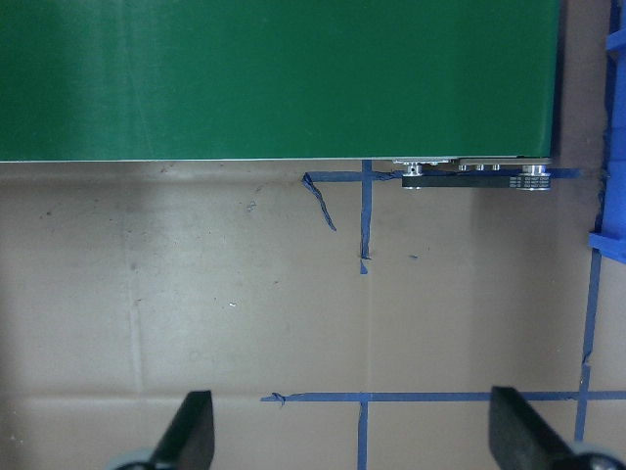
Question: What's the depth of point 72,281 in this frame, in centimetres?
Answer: 48.2 centimetres

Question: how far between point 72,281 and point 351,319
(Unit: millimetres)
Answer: 298 millimetres

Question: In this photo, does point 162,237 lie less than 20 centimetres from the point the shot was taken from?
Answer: nope

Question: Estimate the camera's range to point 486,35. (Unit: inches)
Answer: 14.6 inches

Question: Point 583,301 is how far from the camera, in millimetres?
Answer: 476 millimetres

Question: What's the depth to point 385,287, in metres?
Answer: 0.477 metres

